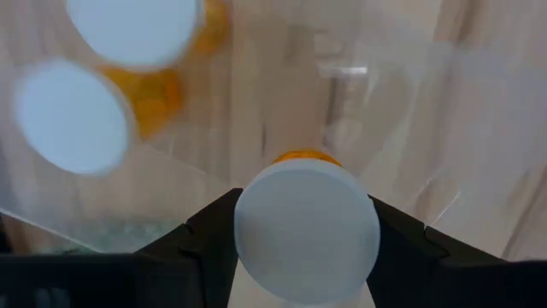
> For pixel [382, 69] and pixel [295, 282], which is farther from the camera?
pixel [382, 69]
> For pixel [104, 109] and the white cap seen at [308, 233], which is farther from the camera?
pixel [104, 109]
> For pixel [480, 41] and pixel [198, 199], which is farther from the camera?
pixel [198, 199]
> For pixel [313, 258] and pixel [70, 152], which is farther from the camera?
pixel [70, 152]
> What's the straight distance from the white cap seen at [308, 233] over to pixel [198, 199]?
~13.2 centimetres
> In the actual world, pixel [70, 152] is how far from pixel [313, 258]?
~10.3 centimetres
